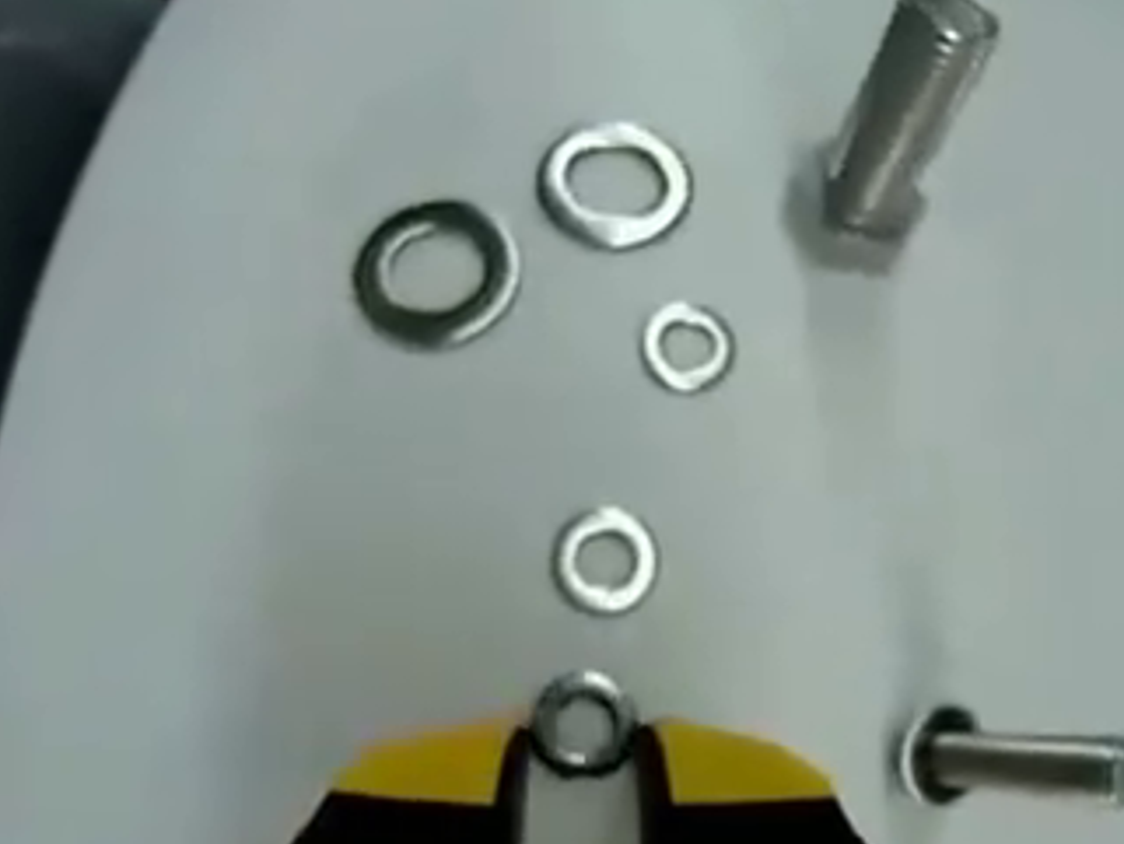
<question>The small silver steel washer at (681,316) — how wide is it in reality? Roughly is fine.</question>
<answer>19 millimeters or so.</answer>
